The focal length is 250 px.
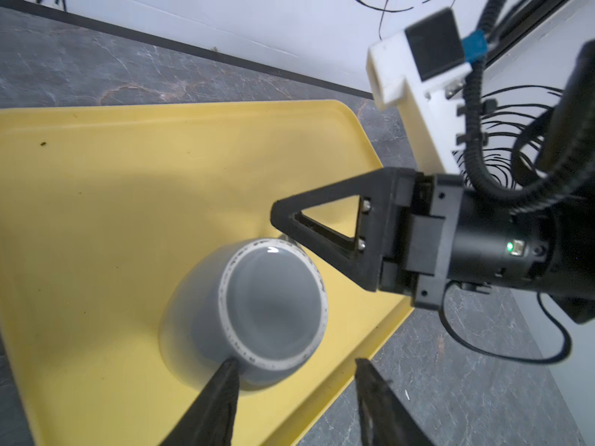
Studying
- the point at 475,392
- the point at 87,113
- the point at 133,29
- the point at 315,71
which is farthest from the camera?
the point at 315,71

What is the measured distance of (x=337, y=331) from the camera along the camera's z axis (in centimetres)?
23.4

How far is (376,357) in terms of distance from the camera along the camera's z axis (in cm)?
24.9

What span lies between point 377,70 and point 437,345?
297mm

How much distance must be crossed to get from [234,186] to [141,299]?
0.375 feet

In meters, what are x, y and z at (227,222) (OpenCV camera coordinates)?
(-0.062, 0.000, 0.219)

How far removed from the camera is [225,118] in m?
0.259

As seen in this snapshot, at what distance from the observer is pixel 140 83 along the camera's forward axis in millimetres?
230

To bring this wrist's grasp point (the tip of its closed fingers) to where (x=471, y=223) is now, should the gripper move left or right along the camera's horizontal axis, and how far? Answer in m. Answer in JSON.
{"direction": "right", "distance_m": 0.095}

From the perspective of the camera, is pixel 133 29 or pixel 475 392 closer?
pixel 133 29

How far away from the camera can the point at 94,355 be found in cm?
14.6

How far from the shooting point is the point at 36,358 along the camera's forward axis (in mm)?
133

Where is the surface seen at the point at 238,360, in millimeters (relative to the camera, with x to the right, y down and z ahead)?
(-22, 48, 92)

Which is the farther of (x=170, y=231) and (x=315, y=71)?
(x=315, y=71)

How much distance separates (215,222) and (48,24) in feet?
0.672

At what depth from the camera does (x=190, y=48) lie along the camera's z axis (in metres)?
0.297

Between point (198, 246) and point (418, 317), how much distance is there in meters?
0.265

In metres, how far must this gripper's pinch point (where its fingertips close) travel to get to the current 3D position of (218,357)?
0.031

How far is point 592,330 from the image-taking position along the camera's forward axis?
1.345ft

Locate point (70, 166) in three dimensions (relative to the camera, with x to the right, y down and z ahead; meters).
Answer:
(-0.159, -0.037, 0.175)

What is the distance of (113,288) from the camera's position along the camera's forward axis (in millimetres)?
162

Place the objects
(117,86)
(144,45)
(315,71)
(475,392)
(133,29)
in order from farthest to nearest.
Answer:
1. (315,71)
2. (475,392)
3. (133,29)
4. (144,45)
5. (117,86)

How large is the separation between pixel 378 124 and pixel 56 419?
466 mm

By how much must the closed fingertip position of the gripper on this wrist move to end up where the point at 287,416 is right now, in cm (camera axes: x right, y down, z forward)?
(-0.7, 8.4, 9.2)

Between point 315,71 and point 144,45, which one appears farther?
point 315,71

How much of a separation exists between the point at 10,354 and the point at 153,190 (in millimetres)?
117

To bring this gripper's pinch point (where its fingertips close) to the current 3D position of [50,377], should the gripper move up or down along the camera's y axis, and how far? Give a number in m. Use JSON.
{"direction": "down", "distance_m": 0.026}
